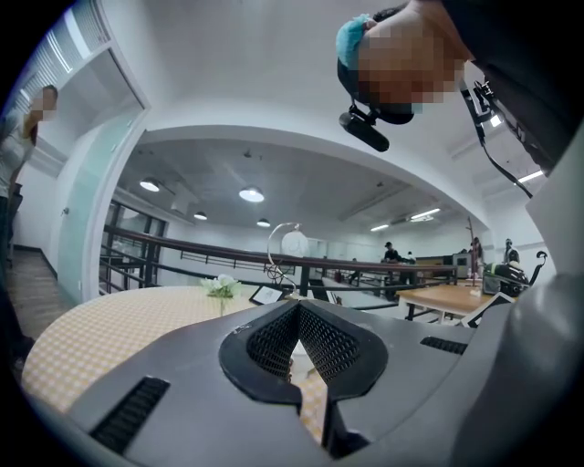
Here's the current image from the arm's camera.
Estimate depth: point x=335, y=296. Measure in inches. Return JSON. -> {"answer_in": 189.5}
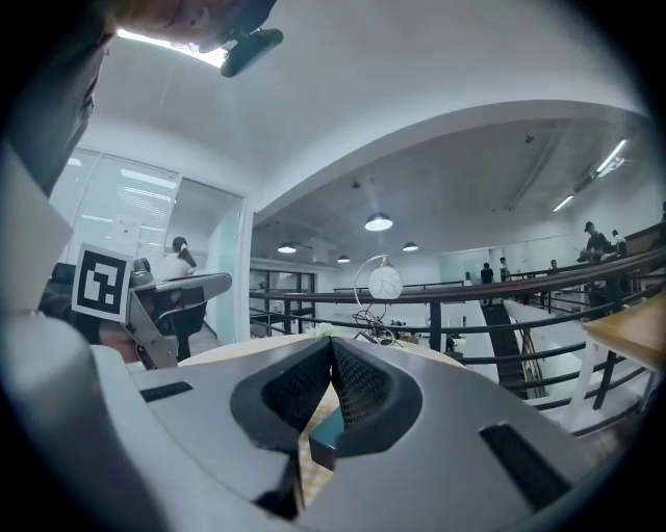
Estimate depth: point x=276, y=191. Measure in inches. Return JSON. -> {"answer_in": 75.5}
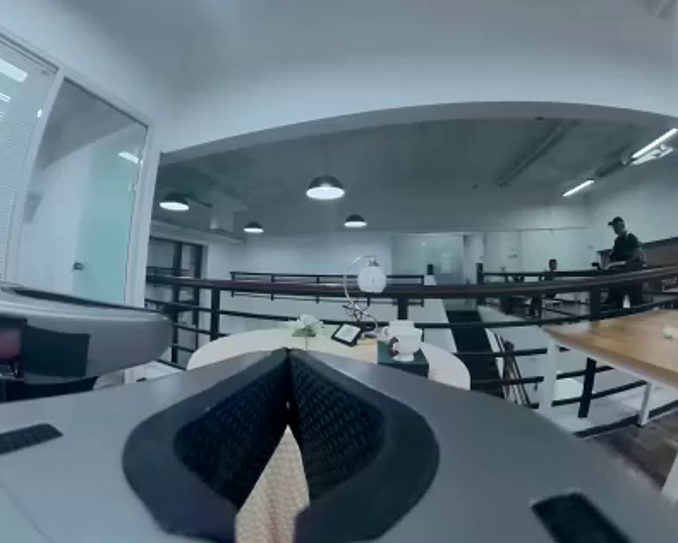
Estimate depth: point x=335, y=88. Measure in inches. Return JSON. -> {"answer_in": 64.9}
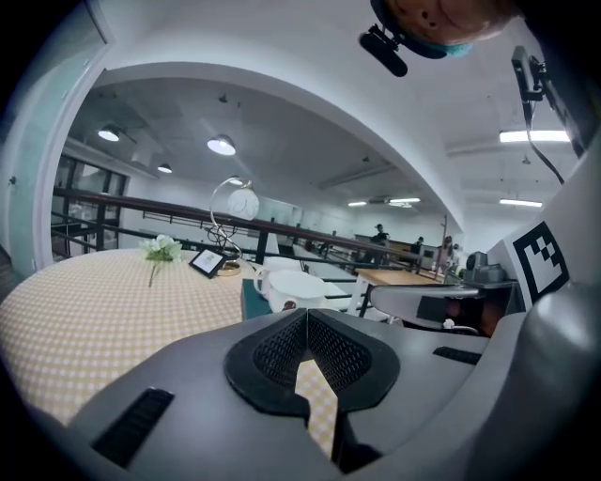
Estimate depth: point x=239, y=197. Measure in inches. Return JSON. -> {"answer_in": 20.4}
